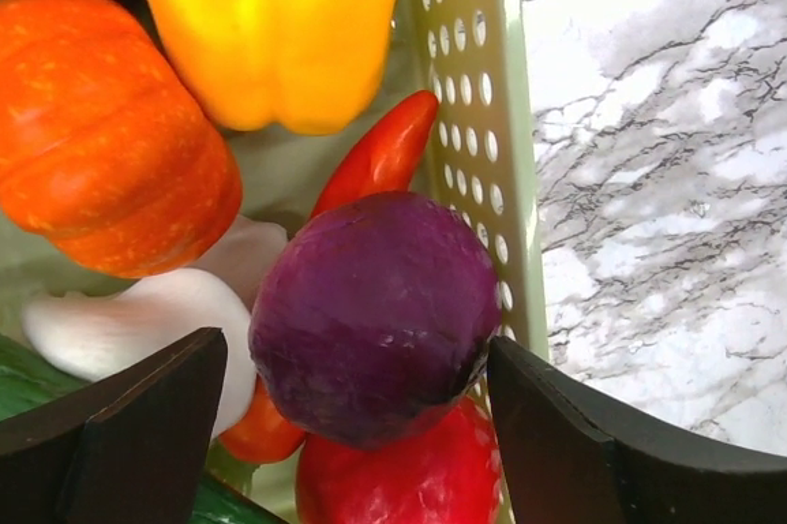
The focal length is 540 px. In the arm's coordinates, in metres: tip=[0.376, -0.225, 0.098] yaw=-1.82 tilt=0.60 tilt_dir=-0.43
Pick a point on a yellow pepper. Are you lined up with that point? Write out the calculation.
Yellow pepper: at (276, 30)
Where the gripper would land if lowered vertically: (351, 349)
Error right in the picture: about -0.016 m
Error up in the picture: about 0.084 m
Picture right, in the arm's axes = (cos(yaw), sin(yaw)) = (cos(-1.82), sin(-1.82)) = (-0.247, -0.969)
Picture up, in the arm's axes = (-sin(yaw), cos(yaw)) = (0.969, -0.247)
Move = error right * picture right + error up * picture up = -0.016 * (-0.247, -0.969) + 0.084 * (0.969, -0.247) = (0.085, -0.005) m
Goal = tip + move = (0.376, -0.225) + (0.085, -0.005) = (0.461, -0.230) m
Length of the move = sqrt(0.085^2 + (-0.005)^2) = 0.085 m
Lined up (within 0.02 m)? 0.085 >= 0.02, so no
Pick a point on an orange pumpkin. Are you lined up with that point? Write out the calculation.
Orange pumpkin: at (85, 146)
Where the gripper would land if lowered vertically: (351, 349)
Error right in the picture: about -0.061 m
Error up in the picture: about 0.057 m
Picture right, in the arm's axes = (cos(yaw), sin(yaw)) = (cos(-1.82), sin(-1.82)) = (-0.247, -0.969)
Picture up, in the arm's axes = (-sin(yaw), cos(yaw)) = (0.969, -0.247)
Move = error right * picture right + error up * picture up = -0.061 * (-0.247, -0.969) + 0.057 * (0.969, -0.247) = (0.070, 0.045) m
Goal = tip + move = (0.376, -0.225) + (0.070, 0.045) = (0.446, -0.180) m
Length of the move = sqrt(0.070^2 + 0.045^2) = 0.083 m
Lined up (within 0.02 m)? 0.083 >= 0.02, so no
